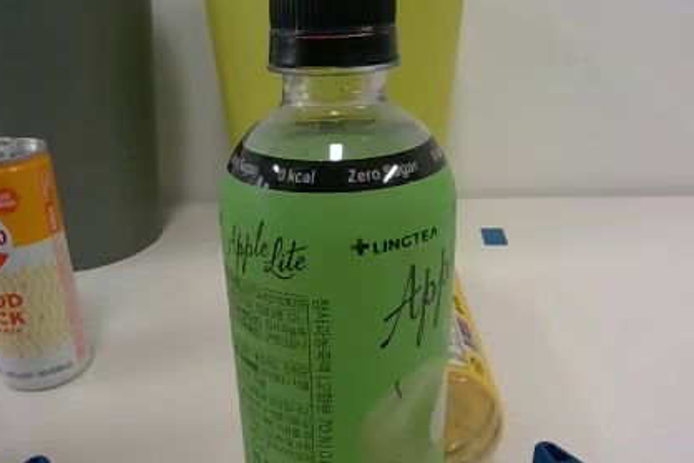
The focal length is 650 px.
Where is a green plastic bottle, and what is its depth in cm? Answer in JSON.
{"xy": [342, 329], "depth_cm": 15.9}
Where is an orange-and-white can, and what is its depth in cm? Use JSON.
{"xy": [14, 264], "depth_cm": 33.3}
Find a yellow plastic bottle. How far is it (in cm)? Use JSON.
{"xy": [475, 394], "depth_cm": 26.3}
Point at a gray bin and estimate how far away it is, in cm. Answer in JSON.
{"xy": [50, 95], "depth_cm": 45.7}
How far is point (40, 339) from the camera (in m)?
0.355
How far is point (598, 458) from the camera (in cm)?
30.1
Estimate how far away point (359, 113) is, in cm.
15.5
